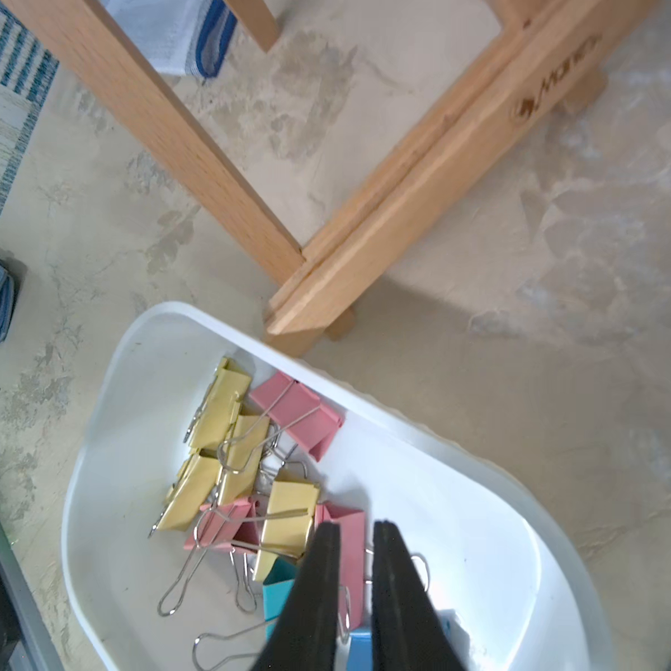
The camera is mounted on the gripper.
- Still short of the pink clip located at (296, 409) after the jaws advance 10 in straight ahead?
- No
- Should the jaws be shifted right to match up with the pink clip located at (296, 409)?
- No
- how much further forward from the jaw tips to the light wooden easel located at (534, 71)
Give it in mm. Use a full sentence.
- The fingertips would draw even with the light wooden easel located at (534, 71) after a forward move of 95 mm.
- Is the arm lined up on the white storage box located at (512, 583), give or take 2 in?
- No
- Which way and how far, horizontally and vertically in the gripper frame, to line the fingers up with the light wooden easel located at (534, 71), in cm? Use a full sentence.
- The sideways and vertical offset from the gripper's axis to the light wooden easel located at (534, 71) is 6.2 cm right and 10.5 cm up.
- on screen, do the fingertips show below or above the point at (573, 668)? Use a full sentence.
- The fingertips appear above the point at (573, 668) in the picture.
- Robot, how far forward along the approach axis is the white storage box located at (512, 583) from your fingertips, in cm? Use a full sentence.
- For the fingertips to be even with the white storage box located at (512, 583), the arm must advance 4.0 cm.
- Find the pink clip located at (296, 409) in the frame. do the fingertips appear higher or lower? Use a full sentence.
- The fingertips are lower in the frame.
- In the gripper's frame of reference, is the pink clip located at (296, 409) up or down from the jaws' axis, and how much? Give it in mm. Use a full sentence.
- The up/down offset of the pink clip located at (296, 409) from the tool axis, in the tool frame, is 44 mm down.
